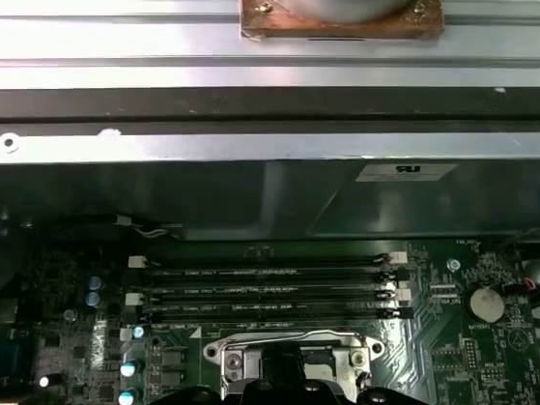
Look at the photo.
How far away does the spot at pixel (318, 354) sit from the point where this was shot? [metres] about 0.21 metres
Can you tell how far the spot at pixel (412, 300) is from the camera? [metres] about 0.23 metres
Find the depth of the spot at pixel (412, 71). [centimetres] about 29 centimetres
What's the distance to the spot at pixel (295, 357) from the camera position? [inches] about 5 inches
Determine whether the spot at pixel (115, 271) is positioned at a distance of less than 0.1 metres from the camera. nope
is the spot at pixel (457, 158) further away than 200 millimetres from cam nope
